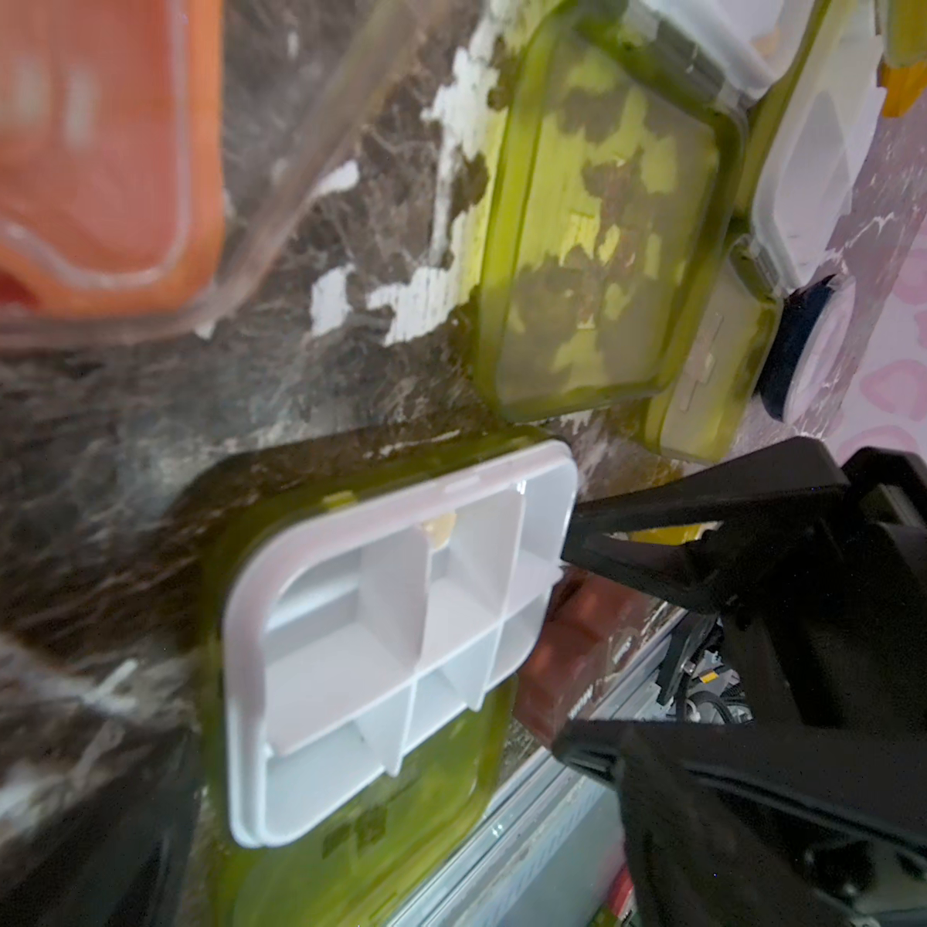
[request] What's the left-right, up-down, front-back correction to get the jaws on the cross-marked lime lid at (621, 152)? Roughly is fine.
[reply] You'd move 5 cm to the right, 9 cm up and 8 cm forward.
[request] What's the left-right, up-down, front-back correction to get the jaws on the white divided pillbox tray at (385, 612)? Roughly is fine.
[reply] You'd move 0 cm to the left, 2 cm up and 2 cm forward.
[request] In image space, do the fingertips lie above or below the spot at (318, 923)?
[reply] The fingertips appear above the spot at (318, 923) in the camera image.
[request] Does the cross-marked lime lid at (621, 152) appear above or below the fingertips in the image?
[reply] The cross-marked lime lid at (621, 152) appears above the fingertips in the image.
